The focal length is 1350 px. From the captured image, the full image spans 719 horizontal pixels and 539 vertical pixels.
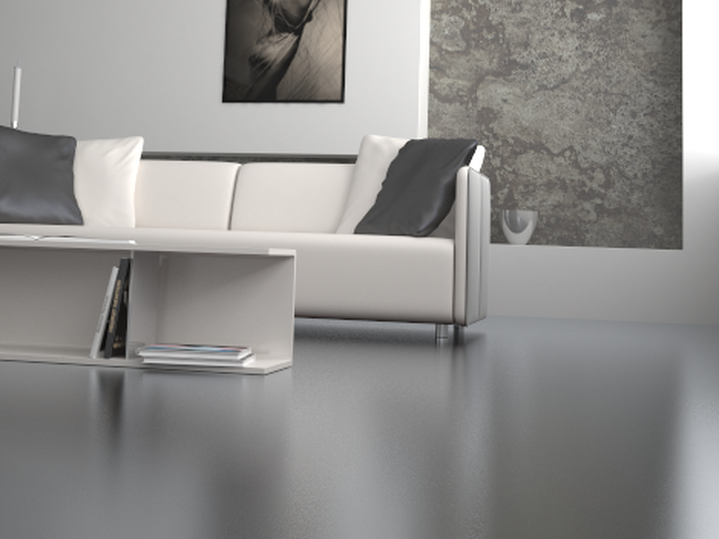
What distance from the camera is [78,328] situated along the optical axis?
12.6 feet

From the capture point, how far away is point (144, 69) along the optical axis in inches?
316

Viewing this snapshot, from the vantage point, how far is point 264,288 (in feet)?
12.3

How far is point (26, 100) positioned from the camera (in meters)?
8.21

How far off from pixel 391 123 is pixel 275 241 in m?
2.51

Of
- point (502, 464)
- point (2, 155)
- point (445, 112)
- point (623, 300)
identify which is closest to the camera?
point (502, 464)

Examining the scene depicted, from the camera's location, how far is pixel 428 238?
5.26 metres

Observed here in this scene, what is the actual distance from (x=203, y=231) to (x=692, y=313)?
3.08 meters

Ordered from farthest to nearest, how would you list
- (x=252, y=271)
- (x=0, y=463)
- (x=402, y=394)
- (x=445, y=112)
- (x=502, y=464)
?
(x=445, y=112), (x=252, y=271), (x=402, y=394), (x=502, y=464), (x=0, y=463)

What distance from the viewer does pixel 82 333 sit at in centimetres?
384

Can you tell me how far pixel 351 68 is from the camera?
7.74 meters

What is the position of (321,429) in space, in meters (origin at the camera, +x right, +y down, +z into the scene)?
(-0.07, 0.28, 2.45)

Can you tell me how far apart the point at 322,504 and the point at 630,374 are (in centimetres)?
231

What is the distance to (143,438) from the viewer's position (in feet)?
7.37

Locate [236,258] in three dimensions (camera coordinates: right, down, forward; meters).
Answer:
(-0.34, -0.03, 3.76)

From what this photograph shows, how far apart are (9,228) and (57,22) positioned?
9.74 feet

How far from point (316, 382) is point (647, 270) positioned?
4.38 metres

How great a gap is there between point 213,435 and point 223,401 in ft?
1.66

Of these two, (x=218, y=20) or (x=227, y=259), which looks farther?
(x=218, y=20)

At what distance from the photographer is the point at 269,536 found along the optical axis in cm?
153

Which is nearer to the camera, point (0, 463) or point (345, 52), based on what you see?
point (0, 463)

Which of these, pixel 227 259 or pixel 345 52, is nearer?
pixel 227 259

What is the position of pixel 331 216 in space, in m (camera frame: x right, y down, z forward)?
(-0.12, -0.23, 5.87)
